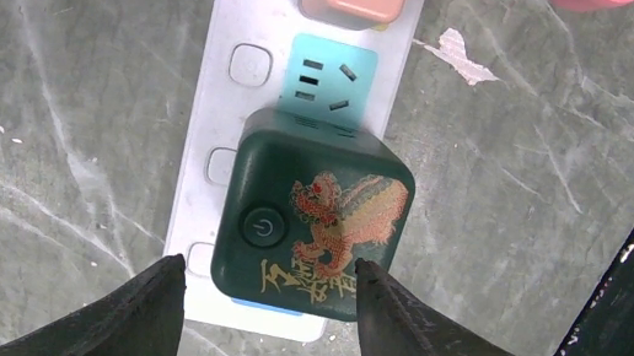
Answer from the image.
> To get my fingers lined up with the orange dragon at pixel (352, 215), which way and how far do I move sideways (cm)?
2.5 cm right
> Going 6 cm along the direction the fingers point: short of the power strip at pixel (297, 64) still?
yes
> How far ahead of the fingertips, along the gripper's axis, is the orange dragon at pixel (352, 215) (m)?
0.021 m
